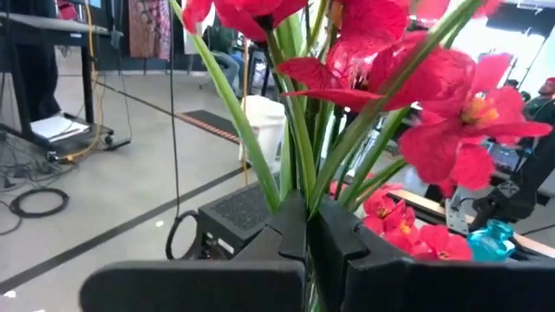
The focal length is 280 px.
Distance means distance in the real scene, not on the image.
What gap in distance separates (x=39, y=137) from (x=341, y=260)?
2.79 metres

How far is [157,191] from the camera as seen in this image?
6.779 feet

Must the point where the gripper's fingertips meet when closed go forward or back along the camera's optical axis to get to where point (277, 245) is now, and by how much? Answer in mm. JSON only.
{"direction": "back", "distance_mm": 46}

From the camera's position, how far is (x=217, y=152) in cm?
285.1

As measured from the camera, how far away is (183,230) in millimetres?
1651

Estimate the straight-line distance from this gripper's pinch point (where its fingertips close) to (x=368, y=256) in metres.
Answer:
0.05

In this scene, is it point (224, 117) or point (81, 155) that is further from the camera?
point (224, 117)

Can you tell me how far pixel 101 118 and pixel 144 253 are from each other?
7.008 ft

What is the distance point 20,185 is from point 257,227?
1.81 m

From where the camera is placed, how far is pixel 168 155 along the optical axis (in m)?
2.60

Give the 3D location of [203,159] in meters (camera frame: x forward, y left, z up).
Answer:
(2.657, 0.722, -0.009)

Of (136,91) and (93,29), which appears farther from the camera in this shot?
(136,91)

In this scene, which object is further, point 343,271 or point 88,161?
point 88,161

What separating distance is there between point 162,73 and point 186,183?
3755 mm

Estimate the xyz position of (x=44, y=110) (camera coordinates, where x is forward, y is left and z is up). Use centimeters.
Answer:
(231.4, 195.9, 40.4)

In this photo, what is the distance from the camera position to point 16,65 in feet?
6.47

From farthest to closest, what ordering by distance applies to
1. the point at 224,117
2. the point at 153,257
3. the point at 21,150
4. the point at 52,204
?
the point at 224,117
the point at 21,150
the point at 52,204
the point at 153,257

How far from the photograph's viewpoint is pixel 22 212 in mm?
1607

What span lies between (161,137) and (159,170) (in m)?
0.70

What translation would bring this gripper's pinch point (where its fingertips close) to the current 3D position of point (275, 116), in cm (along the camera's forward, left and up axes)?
(233.3, 4.9, 38.6)

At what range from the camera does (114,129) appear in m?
2.86

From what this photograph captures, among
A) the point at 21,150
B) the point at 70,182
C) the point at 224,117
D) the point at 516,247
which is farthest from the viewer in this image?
the point at 224,117

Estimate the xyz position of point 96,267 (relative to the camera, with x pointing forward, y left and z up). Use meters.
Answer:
(1.388, 0.914, -0.542)

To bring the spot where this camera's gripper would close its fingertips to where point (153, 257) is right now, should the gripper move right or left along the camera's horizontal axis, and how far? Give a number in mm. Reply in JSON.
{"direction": "left", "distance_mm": 698}

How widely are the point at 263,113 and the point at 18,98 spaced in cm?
183.0

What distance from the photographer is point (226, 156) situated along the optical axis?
9.224 ft

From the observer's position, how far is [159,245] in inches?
63.06
